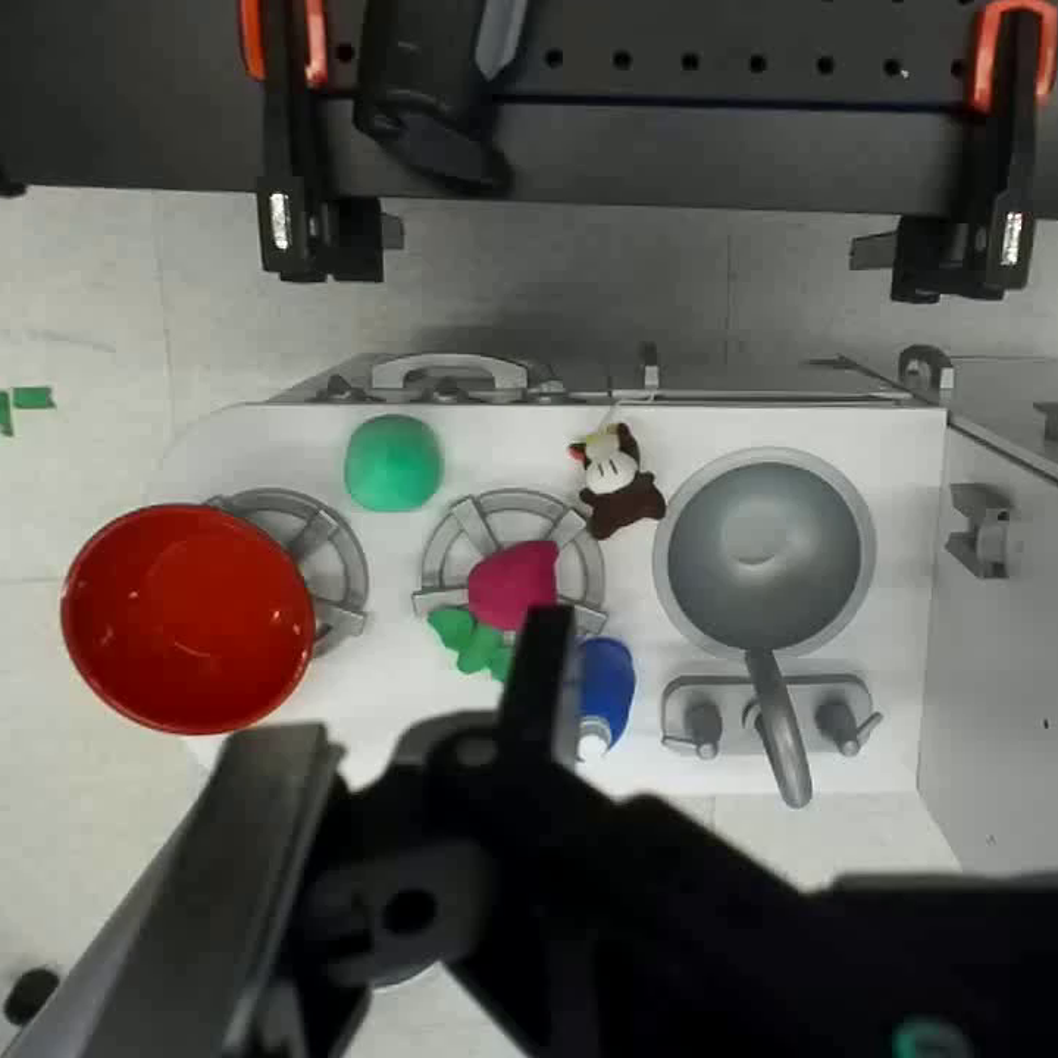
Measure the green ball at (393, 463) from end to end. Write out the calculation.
Actual size: about 6.4 cm
Endpoints: (393, 415), (393, 510)
Apparent size = 510 - 415 = 95 px
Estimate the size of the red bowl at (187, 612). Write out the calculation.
Actual size: about 15.5 cm
Endpoints: (188, 506), (188, 733)
Apparent size = 733 - 506 = 227 px
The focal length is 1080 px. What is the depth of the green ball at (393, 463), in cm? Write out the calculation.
Distance = focal length * actual size / apparent size = 1080 * 6.4 / 95 = 72.8 cm
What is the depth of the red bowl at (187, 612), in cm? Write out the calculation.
Distance = focal length * actual size / apparent size = 1080 * 15.5 / 227 = 73.7 cm
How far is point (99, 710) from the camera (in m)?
1.245
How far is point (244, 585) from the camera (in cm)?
74.8
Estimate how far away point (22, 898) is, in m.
1.303
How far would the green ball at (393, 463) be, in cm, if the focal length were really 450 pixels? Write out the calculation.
Distance = focal length * actual size / apparent size = 450 * 6.4 / 95 = 30.3 cm
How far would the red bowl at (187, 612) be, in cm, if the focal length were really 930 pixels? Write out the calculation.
Distance = focal length * actual size / apparent size = 930 * 15.5 / 227 = 63.5 cm
